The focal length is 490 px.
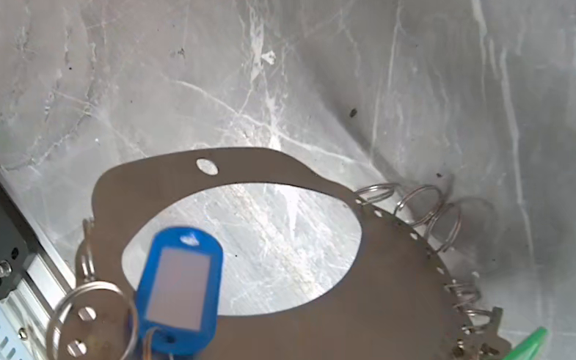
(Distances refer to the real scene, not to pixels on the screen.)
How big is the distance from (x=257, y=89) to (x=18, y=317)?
0.26 metres

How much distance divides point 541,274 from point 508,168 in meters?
0.04

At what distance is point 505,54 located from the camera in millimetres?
221

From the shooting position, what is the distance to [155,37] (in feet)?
0.93

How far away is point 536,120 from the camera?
219mm

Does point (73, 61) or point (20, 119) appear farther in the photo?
point (20, 119)

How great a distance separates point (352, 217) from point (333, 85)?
6.0cm

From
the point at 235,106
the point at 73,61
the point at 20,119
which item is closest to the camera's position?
the point at 235,106

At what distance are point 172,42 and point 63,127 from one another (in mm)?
100

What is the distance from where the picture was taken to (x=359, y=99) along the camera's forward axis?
9.58 inches

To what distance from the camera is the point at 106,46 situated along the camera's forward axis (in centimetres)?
29.6

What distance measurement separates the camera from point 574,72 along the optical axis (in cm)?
21.3

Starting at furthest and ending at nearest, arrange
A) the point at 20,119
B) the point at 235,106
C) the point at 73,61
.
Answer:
the point at 20,119
the point at 73,61
the point at 235,106

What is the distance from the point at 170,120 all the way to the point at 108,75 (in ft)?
0.17

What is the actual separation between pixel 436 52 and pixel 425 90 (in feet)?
0.05

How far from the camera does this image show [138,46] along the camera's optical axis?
287 millimetres

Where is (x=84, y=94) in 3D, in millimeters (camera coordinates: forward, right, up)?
(307, -131, 50)

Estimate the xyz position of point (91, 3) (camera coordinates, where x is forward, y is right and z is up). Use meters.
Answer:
(0.297, -0.120, 0.099)

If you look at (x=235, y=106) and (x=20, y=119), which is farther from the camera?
(x=20, y=119)

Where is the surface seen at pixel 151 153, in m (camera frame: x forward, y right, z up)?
(0.292, -0.083, 0.014)

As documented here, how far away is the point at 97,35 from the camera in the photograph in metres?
0.30

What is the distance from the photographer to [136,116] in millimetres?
293
